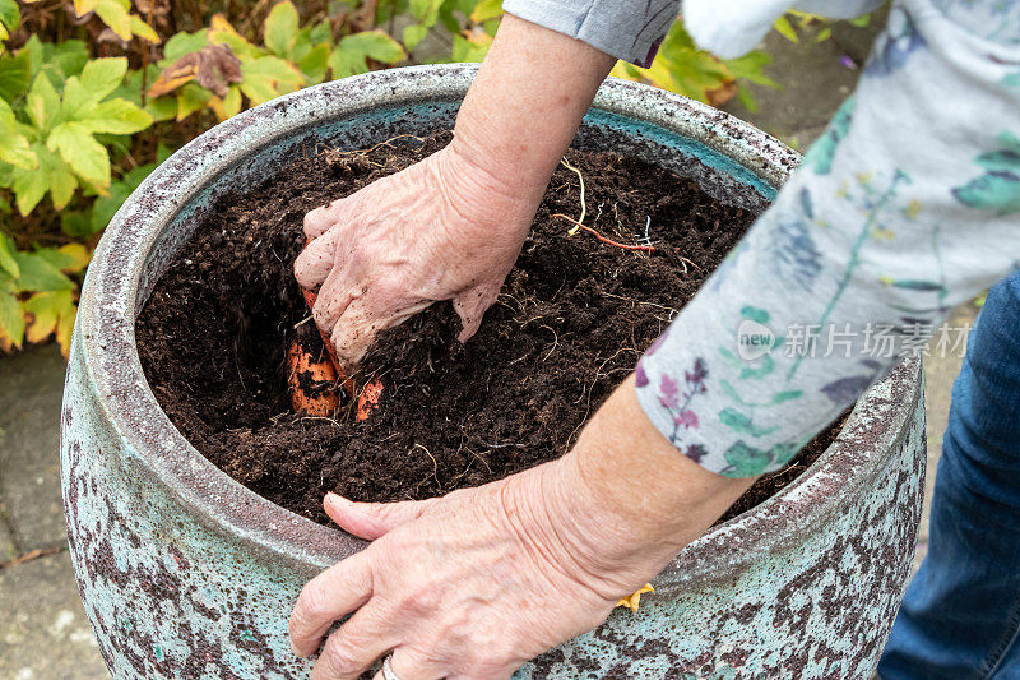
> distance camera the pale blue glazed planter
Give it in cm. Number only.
80.3
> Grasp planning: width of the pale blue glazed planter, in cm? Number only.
46.3
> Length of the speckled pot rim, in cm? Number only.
45.7
